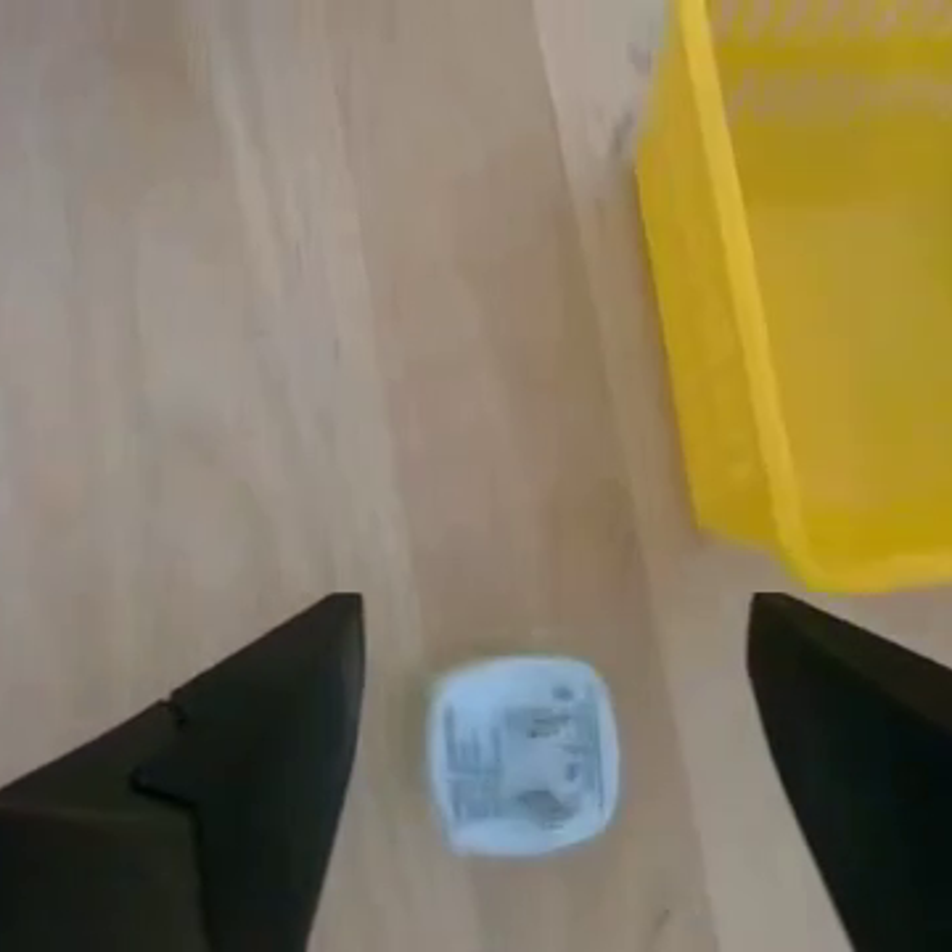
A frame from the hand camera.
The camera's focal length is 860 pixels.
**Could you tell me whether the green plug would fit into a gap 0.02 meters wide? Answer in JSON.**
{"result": false}

